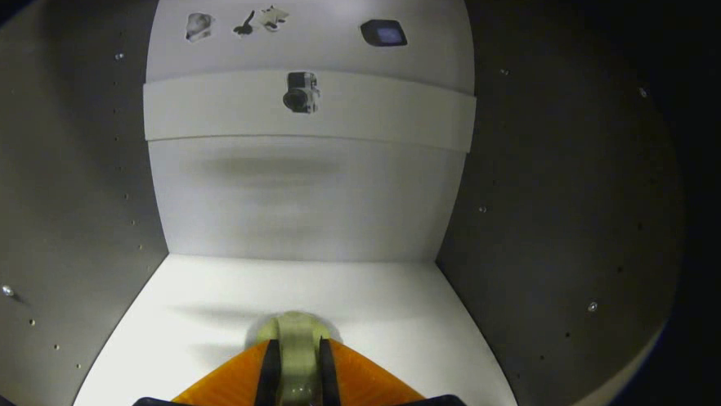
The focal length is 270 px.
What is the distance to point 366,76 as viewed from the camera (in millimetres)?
229

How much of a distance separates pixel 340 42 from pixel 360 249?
0.826 ft

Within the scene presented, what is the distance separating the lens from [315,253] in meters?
0.293

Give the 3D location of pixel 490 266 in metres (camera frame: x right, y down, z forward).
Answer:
(0.127, 0.064, 0.229)

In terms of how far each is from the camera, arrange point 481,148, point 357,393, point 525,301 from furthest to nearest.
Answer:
point 481,148 → point 525,301 → point 357,393

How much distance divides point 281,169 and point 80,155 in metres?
0.182

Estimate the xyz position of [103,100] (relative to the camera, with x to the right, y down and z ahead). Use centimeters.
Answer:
(-19.4, -10.7, 12.3)

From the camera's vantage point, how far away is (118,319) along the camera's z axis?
138 millimetres

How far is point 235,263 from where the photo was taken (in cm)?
26.6

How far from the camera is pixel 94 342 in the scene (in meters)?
0.097

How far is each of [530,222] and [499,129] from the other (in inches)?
3.98

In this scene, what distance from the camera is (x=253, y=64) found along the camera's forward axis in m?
0.203

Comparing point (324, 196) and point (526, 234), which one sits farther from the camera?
point (324, 196)

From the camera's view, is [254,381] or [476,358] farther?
[476,358]

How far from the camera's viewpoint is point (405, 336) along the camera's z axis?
7.88 inches

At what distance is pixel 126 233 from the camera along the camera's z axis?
17.2cm

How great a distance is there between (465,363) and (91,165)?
0.350 metres
